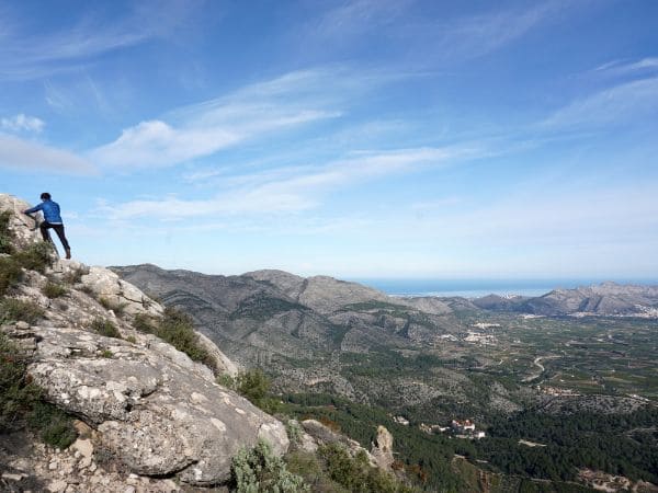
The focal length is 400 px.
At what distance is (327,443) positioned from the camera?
23.0 metres

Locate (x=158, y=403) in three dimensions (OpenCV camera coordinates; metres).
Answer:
(-4.62, 4.26, 10.72)

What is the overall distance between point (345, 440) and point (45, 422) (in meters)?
22.2

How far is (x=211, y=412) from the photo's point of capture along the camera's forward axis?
37.8ft

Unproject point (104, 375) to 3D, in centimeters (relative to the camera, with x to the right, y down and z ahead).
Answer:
(-600, 345, 1059)

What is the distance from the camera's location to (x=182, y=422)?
10.5 m

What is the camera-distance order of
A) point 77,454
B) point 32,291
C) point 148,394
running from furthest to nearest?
1. point 32,291
2. point 148,394
3. point 77,454

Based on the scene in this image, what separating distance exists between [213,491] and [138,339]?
881cm

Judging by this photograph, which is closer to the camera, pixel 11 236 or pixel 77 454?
pixel 77 454

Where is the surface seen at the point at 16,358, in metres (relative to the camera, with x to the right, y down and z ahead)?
(-7.72, 2.78, 9.79)

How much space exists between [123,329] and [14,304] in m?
5.83

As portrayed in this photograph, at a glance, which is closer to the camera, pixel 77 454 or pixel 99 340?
pixel 77 454

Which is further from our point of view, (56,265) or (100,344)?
(56,265)

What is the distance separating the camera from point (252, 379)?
21.2 meters

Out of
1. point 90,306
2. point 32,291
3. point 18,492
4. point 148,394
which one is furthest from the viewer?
point 90,306

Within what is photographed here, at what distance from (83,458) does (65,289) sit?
9.13 metres

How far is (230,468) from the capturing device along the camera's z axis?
10766mm

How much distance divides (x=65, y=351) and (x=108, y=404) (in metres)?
2.29

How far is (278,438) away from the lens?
13266 mm

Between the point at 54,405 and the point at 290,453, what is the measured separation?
25.1 feet

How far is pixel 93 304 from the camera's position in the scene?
17297 mm

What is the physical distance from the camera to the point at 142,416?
1018 cm

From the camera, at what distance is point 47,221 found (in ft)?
62.9
